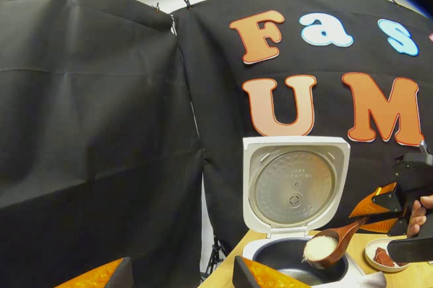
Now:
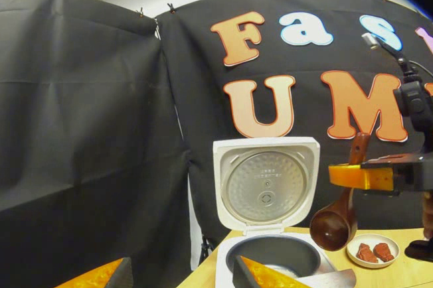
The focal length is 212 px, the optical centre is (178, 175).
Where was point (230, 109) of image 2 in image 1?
[249, 107]
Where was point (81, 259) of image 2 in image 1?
[90, 260]
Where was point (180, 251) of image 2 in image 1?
[190, 252]
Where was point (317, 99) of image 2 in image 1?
[338, 100]
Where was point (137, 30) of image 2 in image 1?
[153, 24]
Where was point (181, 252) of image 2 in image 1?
[191, 253]
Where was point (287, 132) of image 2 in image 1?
[308, 132]
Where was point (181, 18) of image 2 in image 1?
[198, 14]
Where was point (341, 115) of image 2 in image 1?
[362, 117]
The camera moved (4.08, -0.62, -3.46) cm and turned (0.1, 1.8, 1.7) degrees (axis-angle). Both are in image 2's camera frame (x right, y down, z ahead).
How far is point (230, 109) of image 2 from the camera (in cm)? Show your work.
In image 1: (249, 107)
Lens distortion: too large to triangulate
Estimated depth ≈ 95.5 cm
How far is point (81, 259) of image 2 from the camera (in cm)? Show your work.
In image 1: (90, 260)
Lens distortion: too large to triangulate
Estimated depth ≈ 65.4 cm
